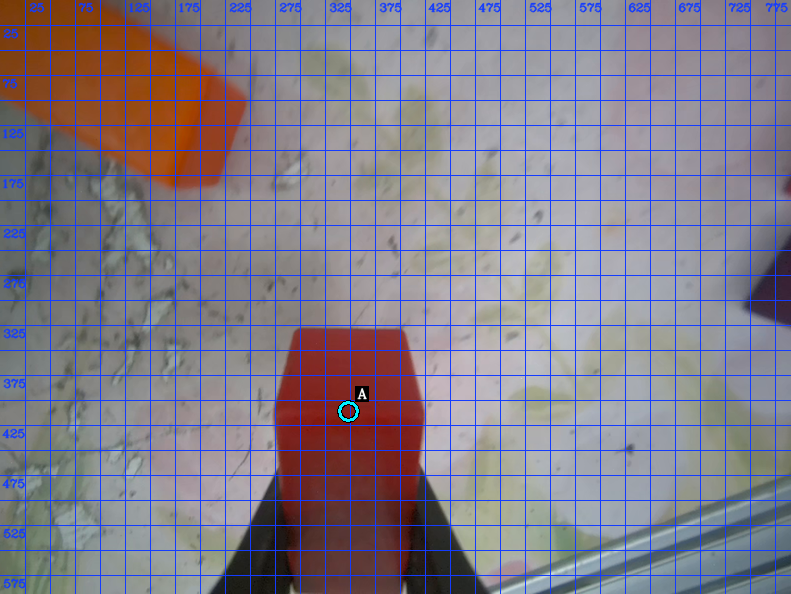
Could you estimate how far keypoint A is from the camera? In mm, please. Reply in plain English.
Roughly 62 mm from the viewpoint.

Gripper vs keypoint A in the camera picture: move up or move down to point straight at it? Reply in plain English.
I'd say up.

